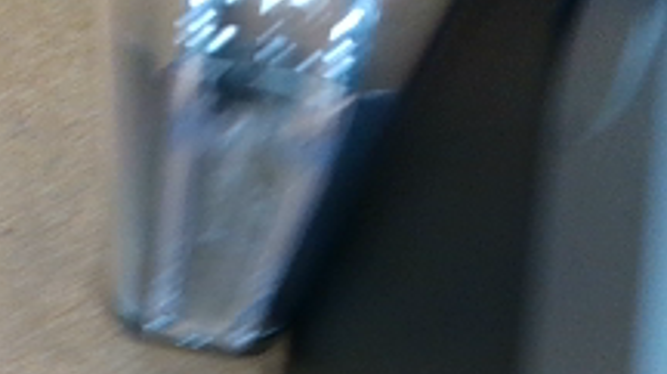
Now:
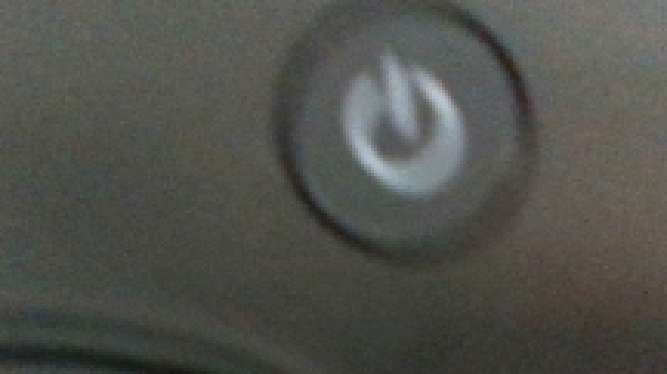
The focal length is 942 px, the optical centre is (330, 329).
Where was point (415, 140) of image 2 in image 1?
out of view
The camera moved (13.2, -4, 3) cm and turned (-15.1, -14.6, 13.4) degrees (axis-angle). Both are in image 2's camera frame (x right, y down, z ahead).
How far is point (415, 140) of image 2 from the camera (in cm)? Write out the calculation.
In image 1: out of view, so can't triangulate
Depth: about 4.7 cm
